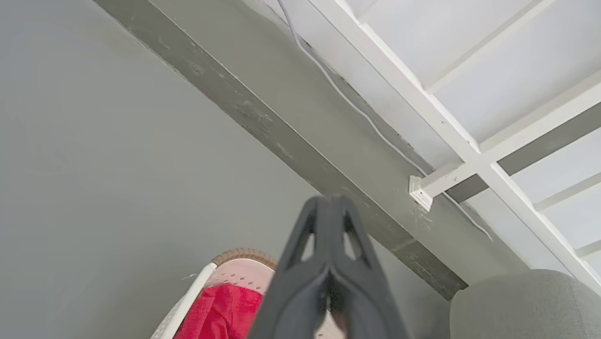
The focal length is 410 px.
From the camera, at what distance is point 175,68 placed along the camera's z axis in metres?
0.749

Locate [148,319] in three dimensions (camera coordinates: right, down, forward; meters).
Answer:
(-0.186, 0.182, 0.491)

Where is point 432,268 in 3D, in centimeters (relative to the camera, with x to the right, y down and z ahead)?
(29.7, 22.2, 89.9)

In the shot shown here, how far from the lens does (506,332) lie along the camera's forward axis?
24.20 inches

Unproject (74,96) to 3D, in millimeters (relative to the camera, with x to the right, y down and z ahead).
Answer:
(-324, -105, 591)

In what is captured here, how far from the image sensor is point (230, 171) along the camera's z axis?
0.712 m

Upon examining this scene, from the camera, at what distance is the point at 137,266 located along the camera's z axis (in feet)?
1.701

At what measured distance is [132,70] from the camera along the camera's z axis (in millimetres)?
687

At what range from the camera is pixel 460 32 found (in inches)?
30.56

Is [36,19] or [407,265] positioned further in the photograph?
[407,265]

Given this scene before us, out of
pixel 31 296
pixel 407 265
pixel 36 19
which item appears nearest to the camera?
pixel 31 296

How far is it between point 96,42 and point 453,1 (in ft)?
2.055

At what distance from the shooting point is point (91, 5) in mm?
702

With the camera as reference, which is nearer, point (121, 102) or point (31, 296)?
point (31, 296)

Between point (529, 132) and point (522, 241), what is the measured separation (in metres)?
0.540

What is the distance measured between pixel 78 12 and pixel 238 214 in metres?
0.422

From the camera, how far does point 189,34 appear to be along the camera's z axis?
712 millimetres

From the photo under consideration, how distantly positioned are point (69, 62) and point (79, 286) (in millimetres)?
341

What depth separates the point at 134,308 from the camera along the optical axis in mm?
488

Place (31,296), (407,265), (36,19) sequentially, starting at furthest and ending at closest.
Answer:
(407,265) > (36,19) > (31,296)

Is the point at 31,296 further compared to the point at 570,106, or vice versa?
the point at 570,106

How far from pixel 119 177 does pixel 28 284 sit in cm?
18.1

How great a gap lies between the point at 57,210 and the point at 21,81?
0.195m
